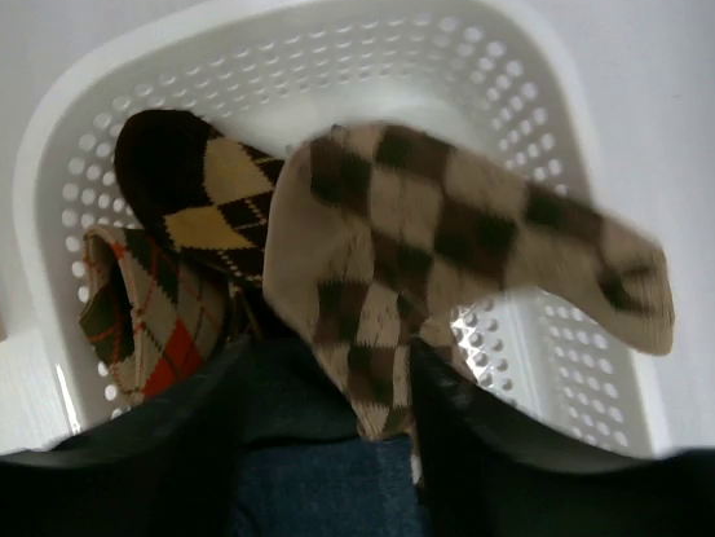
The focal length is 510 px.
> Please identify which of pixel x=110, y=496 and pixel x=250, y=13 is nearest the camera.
pixel x=110, y=496
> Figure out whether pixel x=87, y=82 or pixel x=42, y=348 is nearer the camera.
pixel x=87, y=82
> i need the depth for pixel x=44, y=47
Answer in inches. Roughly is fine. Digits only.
11
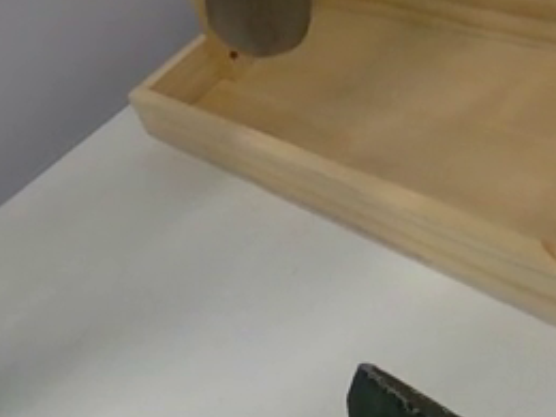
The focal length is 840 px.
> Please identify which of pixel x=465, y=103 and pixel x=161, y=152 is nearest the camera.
pixel x=465, y=103
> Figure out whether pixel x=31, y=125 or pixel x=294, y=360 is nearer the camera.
pixel x=294, y=360
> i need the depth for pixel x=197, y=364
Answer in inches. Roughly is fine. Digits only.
23
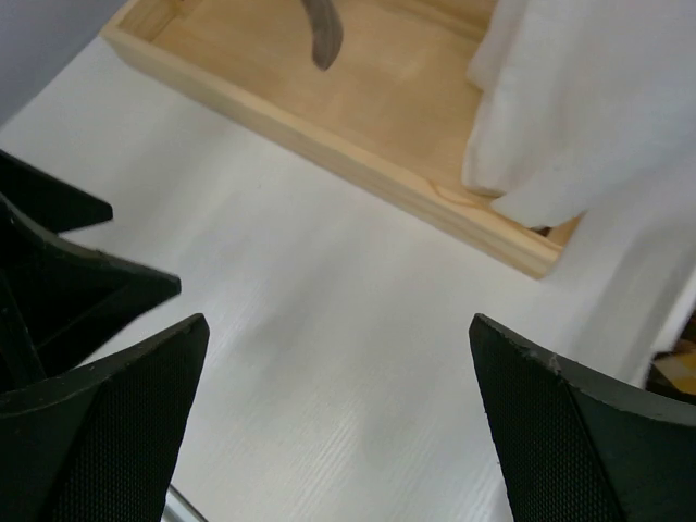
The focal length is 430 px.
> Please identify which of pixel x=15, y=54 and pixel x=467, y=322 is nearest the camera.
pixel x=467, y=322
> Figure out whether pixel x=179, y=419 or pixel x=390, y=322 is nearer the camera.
pixel x=179, y=419
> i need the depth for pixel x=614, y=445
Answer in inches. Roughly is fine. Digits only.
3
